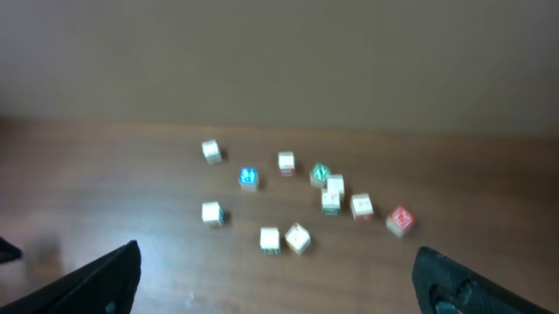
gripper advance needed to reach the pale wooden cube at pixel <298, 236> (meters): 0.299
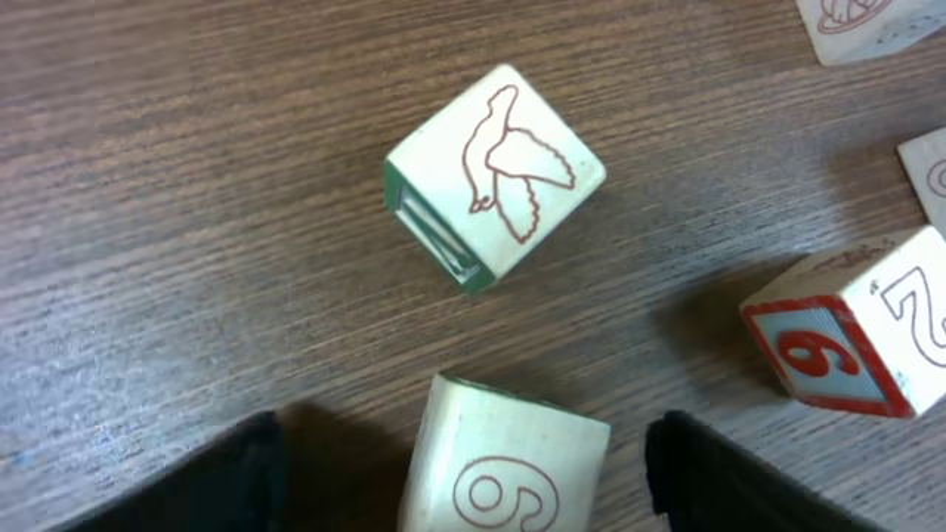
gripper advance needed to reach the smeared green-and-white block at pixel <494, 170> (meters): 0.013
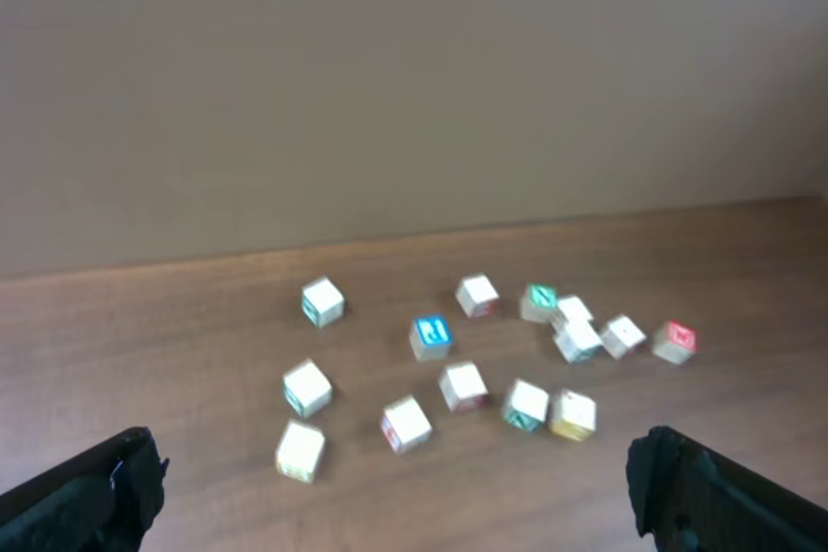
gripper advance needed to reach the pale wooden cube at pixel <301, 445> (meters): 0.224
